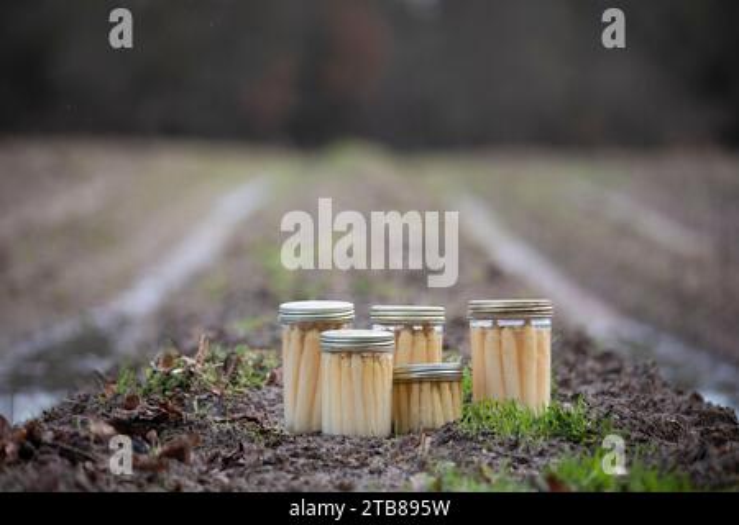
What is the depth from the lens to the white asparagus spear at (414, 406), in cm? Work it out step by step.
Opposite edges: (414, 382), (414, 431)
Real size parallel to the image plane ≈ 35.9 cm
Size in pixels = 431 - 382 = 49 px
Focal length ≈ 1110 px
Distance = focal length * real size / size in pixels = 1110 * 35.9 / 49 = 813.2 cm
